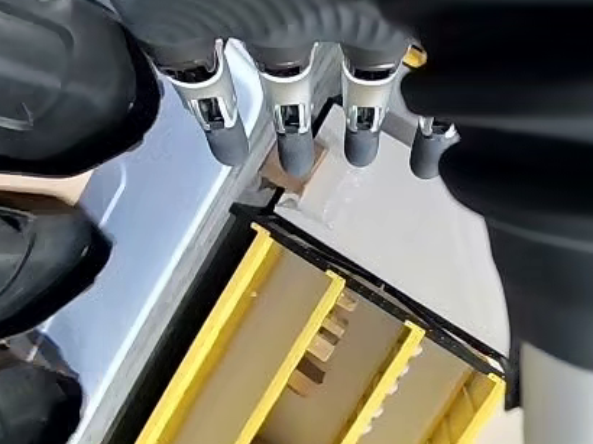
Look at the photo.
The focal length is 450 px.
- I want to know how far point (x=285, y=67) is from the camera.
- 15.2 cm
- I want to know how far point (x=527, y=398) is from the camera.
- 8.6 cm
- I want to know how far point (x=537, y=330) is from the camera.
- 7.5 cm
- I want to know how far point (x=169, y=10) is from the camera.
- 9.8 cm
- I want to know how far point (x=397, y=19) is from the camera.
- 7.1 cm
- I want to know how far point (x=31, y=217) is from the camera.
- 31.7 cm
